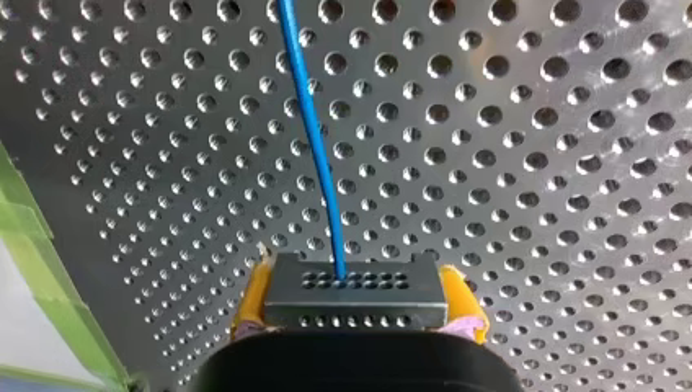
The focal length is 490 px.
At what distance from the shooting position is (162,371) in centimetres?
39.3

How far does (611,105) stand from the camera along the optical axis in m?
0.181

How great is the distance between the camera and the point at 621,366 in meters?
0.273

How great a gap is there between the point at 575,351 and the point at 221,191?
0.694 feet

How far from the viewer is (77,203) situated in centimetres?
28.0

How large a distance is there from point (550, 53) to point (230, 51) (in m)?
0.121

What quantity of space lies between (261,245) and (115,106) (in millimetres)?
100

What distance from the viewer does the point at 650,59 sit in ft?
0.551

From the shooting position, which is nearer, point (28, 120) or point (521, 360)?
point (28, 120)

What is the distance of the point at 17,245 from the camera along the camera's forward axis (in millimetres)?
320

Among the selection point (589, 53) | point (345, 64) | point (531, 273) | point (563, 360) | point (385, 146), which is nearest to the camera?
point (589, 53)

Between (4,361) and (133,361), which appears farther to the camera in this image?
(4,361)

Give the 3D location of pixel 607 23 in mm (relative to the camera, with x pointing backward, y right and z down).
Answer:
(-164, 86, -62)

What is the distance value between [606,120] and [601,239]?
6.0 cm

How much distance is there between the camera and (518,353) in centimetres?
28.6

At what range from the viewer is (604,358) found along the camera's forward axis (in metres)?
0.271

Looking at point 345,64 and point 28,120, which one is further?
point 28,120

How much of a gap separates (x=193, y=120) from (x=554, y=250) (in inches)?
7.01

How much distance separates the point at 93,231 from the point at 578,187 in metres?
0.264

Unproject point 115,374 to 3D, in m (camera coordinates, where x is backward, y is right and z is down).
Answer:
(-0.415, -0.196, 0.139)

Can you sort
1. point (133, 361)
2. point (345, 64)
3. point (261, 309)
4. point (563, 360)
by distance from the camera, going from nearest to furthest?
point (261, 309), point (345, 64), point (563, 360), point (133, 361)

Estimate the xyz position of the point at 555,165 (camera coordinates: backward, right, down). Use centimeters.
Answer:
(-20.1, 8.5, -1.8)

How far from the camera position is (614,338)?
0.850 feet
